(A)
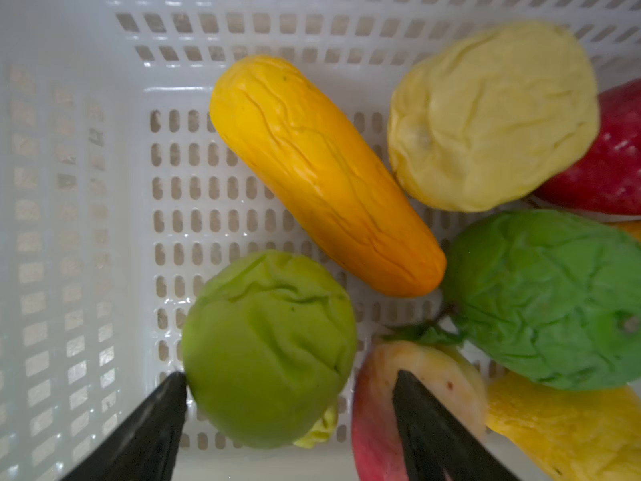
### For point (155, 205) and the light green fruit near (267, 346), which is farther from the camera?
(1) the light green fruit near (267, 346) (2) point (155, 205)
2

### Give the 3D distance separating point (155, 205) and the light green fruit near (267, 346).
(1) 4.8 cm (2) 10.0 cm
2

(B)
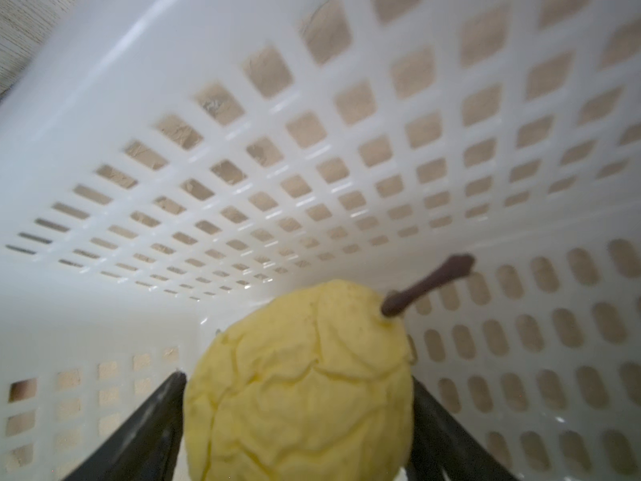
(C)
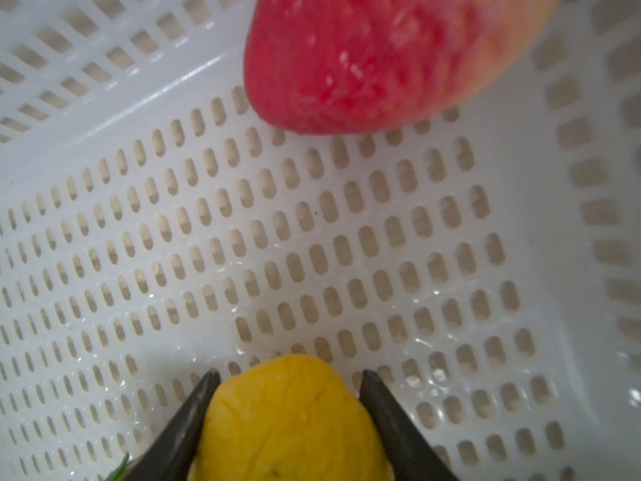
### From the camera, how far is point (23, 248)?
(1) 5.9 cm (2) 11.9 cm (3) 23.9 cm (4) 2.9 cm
2

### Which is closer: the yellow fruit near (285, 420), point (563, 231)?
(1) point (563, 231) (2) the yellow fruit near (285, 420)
2

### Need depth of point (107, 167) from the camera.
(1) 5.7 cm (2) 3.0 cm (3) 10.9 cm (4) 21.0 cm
3

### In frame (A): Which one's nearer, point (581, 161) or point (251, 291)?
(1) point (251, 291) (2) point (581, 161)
1

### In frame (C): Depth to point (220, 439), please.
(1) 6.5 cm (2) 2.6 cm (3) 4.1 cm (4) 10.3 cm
1

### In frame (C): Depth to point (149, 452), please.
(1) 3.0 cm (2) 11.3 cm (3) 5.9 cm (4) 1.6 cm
3

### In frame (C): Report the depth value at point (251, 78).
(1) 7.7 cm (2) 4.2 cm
1

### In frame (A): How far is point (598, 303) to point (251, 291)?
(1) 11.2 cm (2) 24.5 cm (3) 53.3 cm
1

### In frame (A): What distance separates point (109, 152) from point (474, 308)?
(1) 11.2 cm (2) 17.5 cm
2

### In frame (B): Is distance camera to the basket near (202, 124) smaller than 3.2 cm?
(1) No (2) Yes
1

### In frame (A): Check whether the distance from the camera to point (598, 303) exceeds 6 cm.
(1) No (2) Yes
2

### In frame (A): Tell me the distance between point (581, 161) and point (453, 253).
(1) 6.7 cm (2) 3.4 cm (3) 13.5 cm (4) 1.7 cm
1

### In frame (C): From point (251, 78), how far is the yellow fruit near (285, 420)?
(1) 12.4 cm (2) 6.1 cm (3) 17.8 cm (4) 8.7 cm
4

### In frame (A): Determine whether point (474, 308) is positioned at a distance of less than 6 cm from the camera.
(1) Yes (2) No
2

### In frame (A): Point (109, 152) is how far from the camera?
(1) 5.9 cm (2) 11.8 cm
2

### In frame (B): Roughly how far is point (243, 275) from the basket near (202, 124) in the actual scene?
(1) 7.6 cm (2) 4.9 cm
1

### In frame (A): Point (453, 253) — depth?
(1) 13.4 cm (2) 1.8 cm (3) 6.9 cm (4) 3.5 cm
1

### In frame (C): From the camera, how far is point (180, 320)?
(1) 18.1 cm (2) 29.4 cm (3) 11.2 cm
3

